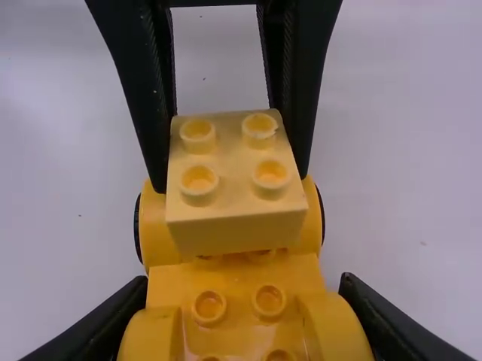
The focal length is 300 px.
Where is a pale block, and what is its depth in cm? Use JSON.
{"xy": [234, 218], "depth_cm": 6.9}
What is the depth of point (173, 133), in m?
0.083
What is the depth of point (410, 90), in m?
0.183
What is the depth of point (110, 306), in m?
0.071
